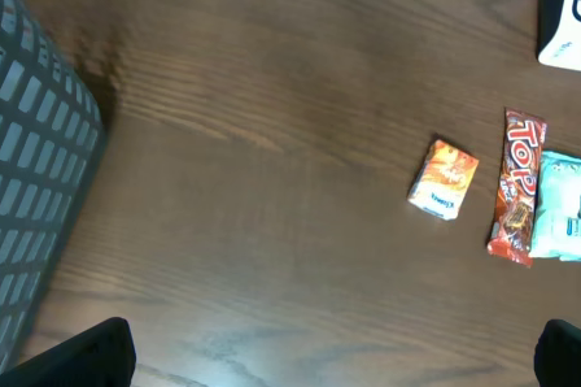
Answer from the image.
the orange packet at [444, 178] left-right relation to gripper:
Right.
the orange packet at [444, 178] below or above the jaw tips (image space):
Above.
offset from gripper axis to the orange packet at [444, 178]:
Right 12.1 centimetres and down 11.6 centimetres.
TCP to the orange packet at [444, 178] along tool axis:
34.8 centimetres.
